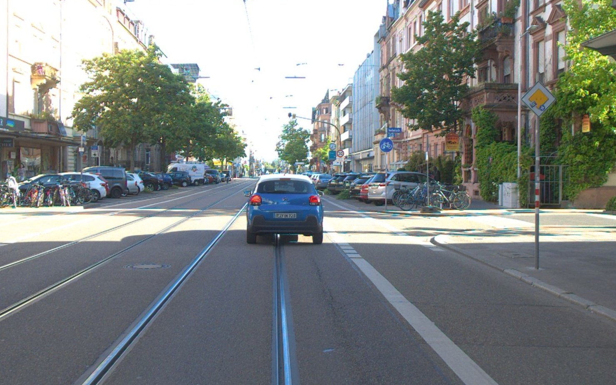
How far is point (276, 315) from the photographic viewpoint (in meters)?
7.48

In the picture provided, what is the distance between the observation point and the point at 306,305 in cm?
799

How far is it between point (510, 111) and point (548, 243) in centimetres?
2108

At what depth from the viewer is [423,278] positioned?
10182 mm

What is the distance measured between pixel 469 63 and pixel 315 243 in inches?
1002

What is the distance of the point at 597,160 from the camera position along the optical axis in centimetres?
2875

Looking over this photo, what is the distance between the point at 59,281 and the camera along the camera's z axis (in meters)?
9.49

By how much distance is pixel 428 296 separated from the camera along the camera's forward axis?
340 inches

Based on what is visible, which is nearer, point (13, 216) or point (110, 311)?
point (110, 311)

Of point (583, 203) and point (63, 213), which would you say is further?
point (583, 203)

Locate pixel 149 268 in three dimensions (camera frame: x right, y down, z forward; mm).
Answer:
(-2589, 1178, 10981)

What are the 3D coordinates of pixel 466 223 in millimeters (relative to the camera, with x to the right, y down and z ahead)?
(4938, 935, 21151)

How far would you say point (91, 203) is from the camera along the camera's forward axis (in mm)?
30443

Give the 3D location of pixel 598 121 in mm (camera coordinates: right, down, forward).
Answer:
(12272, -2893, 28662)

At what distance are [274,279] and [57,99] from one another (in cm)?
4740

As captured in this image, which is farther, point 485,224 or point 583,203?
point 583,203

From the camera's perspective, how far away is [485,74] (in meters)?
41.6

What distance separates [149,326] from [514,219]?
17.0m

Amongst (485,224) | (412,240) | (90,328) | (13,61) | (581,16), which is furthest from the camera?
(13,61)

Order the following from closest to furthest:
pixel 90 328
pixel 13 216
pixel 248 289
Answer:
pixel 90 328 < pixel 248 289 < pixel 13 216

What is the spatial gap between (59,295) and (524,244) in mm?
9954

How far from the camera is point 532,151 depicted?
31760 mm

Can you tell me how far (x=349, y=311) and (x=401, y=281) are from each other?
2.32 m
